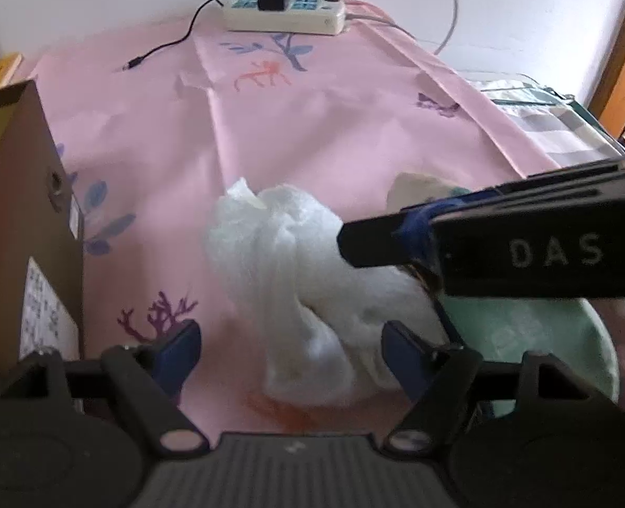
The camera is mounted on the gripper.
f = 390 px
In this image, the pink sheet at 338,120 is behind the crumpled white cloth at 286,261 by roughly 17cm.
Checking the power strip at 286,15 against the spot at pixel 525,141, the one with less depth is the spot at pixel 525,141.
The depth of the open cardboard box at 40,209 is 16cm.
With the spot at pixel 63,261 set to zero depth, the spot at pixel 436,153 sits at 13cm.
Seen from the camera, of the spot at pixel 360,311 and the spot at pixel 459,147 the further one is the spot at pixel 459,147.
Of the spot at pixel 490,150 and the spot at pixel 591,312, the one nearer the lens is the spot at pixel 591,312.
From the crumpled white cloth at 286,261 to the power strip at 286,15 it is 43cm.
